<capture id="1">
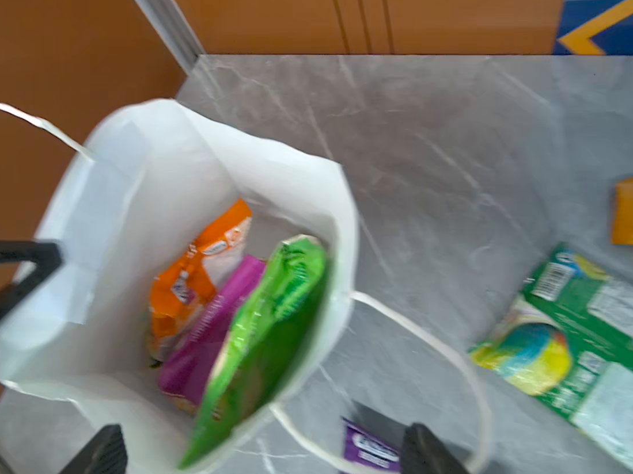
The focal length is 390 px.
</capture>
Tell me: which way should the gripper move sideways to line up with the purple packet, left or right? Left.
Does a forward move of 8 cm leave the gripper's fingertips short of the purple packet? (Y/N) Y.
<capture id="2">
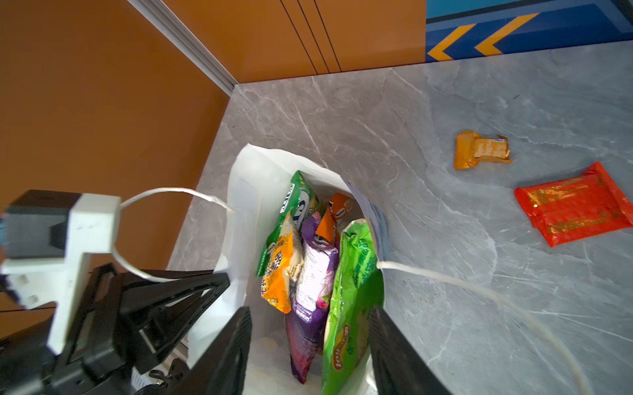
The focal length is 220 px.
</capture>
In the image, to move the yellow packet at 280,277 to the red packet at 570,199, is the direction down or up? Up.
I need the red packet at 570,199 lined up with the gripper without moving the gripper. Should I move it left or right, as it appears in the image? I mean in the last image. Left.
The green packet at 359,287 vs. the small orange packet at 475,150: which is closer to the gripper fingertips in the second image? The green packet.
